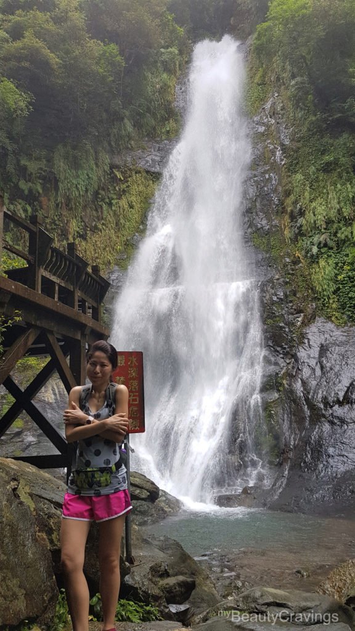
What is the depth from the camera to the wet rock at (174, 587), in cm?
446.9
